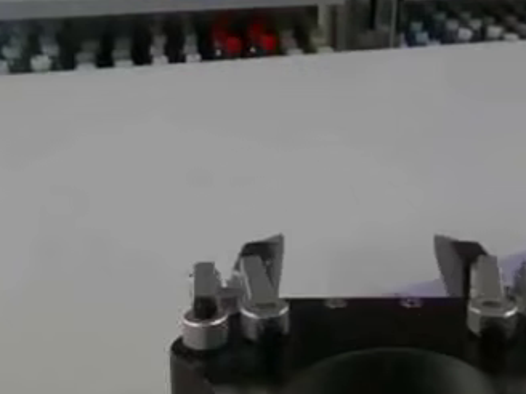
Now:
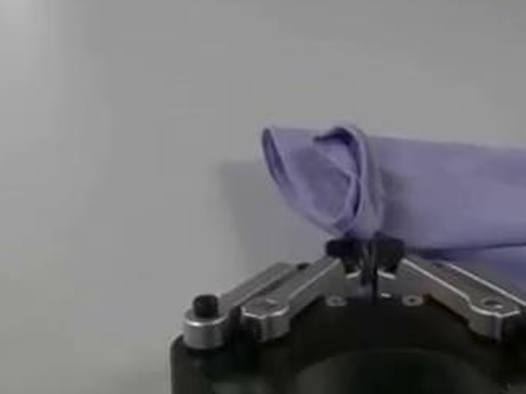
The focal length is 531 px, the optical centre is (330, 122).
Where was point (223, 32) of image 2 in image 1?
[203, 184]
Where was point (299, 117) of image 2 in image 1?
[319, 272]
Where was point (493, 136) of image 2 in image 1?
[495, 236]
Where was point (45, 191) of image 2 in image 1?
out of view
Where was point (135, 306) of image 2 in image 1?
out of view
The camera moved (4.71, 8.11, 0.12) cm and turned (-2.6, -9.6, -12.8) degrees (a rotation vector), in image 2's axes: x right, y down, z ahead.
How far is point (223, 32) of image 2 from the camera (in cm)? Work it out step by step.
In image 1: (203, 184)
Lens distortion: small
With the camera's turn undone = (203, 184) rotated by (2.6, 9.6, 12.8) degrees = (286, 139)
Disparity in y = 139 − 32 = 107 px
Pixels from centre = 139 − 122 = 17 px
Depth = (focal length × move down − pixels from centre × move ahead) / disparity = (531 × 8.11 − 17 × 0.12) / 107 = (4306.41 − 2.04) / 107 = 4304.37 / 107 = 40.2 cm
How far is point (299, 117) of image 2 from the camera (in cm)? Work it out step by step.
In image 1: (319, 272)
Lens distortion: small
With the camera's turn undone = (319, 272) rotated by (2.6, 9.6, 12.8) degrees = (377, 251)
Disparity in y = 251 − 117 = 134 px
Pixels from centre = 251 − 122 = 129 px
Depth = (focal length × move down − pixels from centre × move ahead) / disparity = (531 × 8.11 − 129 × 0.12) / 134 = (4306.41 − 15.48) / 134 = 4290.93 / 134 = 32.0 cm
